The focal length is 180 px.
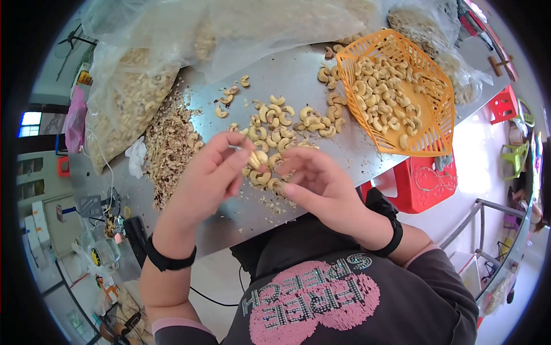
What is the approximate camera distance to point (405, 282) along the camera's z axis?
15.1cm

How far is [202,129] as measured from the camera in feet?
0.96

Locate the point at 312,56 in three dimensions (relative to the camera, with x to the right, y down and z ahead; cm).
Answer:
(4.9, -23.5, 26.5)

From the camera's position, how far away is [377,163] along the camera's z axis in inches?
10.95

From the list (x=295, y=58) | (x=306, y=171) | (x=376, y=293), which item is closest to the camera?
(x=376, y=293)

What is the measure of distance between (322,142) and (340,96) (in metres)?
0.09

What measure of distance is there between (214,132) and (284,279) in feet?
0.89

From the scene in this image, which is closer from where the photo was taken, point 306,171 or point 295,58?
point 306,171

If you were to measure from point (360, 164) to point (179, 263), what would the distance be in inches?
12.24

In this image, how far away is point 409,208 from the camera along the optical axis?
0.51 meters

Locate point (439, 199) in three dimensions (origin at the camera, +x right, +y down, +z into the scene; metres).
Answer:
(0.580, 0.064, 0.477)

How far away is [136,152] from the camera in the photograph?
29.3 centimetres

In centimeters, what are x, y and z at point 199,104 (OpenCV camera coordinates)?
(-16.6, -15.0, 28.6)

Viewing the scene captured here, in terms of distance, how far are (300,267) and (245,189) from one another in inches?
6.18

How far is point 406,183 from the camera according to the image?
49.5 centimetres

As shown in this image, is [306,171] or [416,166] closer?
[306,171]

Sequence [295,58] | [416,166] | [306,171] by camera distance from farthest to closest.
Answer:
1. [416,166]
2. [295,58]
3. [306,171]

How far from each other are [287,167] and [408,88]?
29.6 centimetres

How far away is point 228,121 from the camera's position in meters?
0.29

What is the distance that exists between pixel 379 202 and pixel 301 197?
0.486ft

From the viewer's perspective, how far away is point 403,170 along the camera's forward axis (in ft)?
1.62

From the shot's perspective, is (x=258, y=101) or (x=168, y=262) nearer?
(x=168, y=262)

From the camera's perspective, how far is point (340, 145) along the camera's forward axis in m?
0.28
